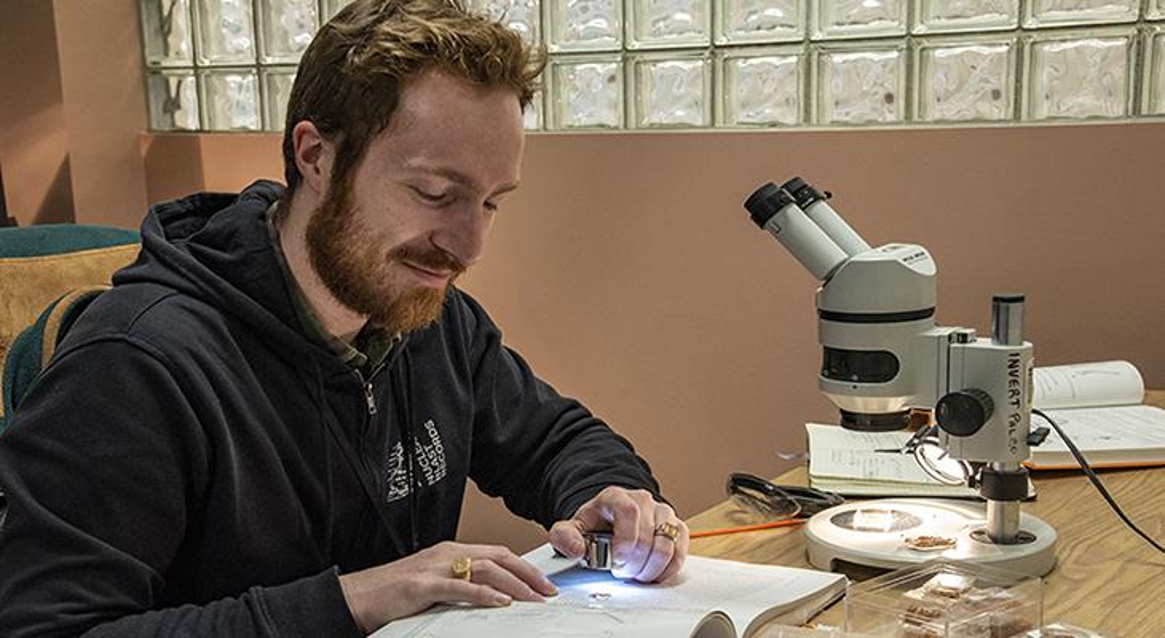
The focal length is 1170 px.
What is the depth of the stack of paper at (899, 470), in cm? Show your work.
Edges: (807, 475), (977, 491)
Actual size ≈ 22.2 cm
Size in the image = √((977 − 807)² + (491 − 475)²) = 171 px
Depth = focal length × actual size ÷ size in the image = 1170 × 22.2 ÷ 171 = 151.9 cm
